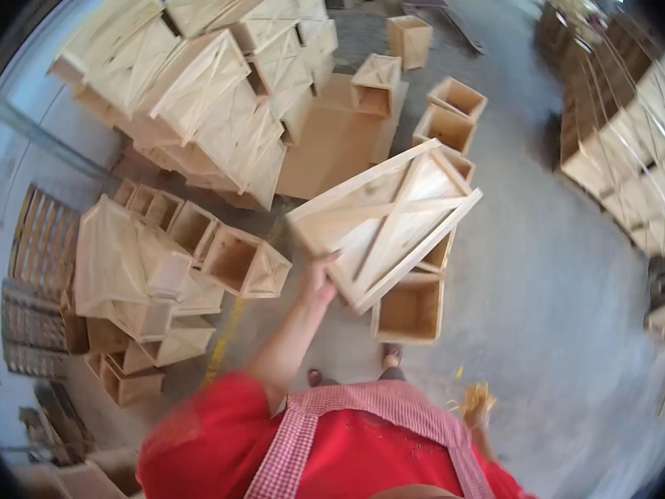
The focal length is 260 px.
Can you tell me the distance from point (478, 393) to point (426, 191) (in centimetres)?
60.5

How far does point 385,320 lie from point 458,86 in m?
1.298

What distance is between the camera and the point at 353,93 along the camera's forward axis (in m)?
1.337

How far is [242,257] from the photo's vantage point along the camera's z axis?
118.5cm

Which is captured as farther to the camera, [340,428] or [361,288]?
[361,288]

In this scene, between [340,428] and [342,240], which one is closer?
[340,428]

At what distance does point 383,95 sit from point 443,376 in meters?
1.645

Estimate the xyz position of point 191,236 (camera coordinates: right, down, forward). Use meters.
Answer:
(-0.658, -0.063, 1.066)

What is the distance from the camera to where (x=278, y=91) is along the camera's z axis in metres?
1.069

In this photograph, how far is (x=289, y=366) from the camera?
1.360 ft

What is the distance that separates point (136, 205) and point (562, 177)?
2.634m

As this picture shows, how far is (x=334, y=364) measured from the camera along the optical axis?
1158 mm

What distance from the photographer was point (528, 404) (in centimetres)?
104.3

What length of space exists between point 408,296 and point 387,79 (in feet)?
4.098

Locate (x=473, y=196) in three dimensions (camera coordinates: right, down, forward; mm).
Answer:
(364, -139, 580)

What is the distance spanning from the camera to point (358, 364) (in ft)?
3.711

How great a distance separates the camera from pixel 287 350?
0.425 m

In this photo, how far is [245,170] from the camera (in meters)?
1.105

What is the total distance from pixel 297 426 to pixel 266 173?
126.4 cm

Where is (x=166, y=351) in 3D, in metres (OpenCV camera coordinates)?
(-0.764, 0.465, 0.926)
